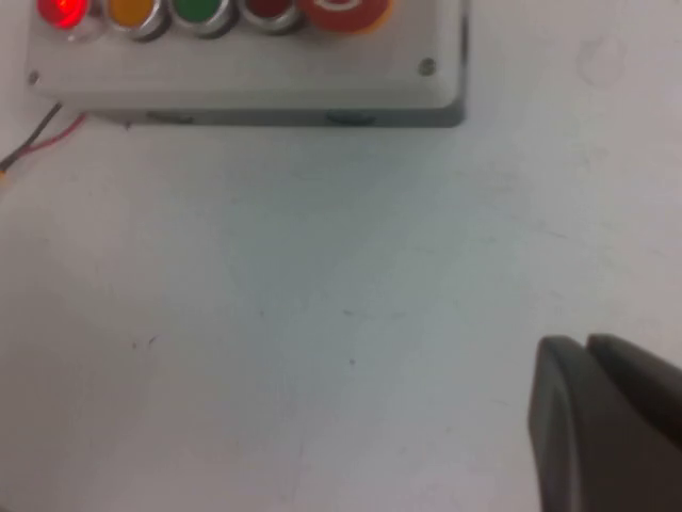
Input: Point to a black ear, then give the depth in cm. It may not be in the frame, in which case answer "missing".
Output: missing
Input: Quick check: how far is point column 582, row 184 from point column 594, row 102 in cm? No need to be exact.
Output: 4
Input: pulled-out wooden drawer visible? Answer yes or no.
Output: no
Input: Camera distance of point column 287, row 213 in cm? No need to be exact.
Output: 33
